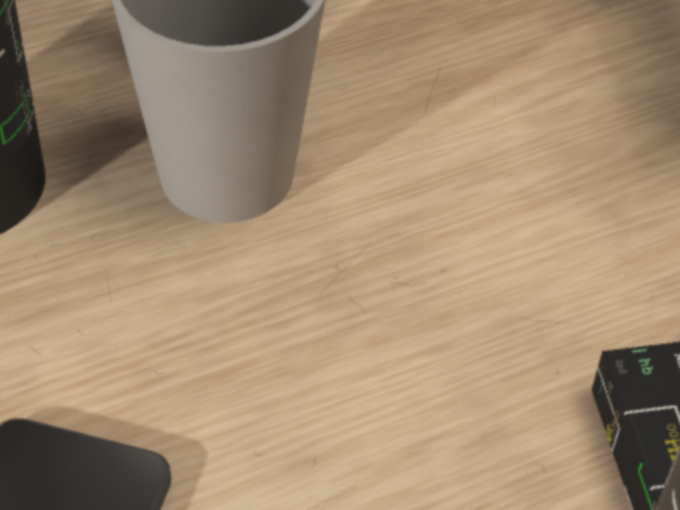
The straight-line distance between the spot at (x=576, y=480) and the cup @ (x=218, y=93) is 20.5 centimetres.
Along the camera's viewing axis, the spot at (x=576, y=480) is 56.7 centimetres out.
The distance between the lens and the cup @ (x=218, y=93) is 57.4 centimetres.
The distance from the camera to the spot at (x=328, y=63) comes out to 71.6 centimetres.
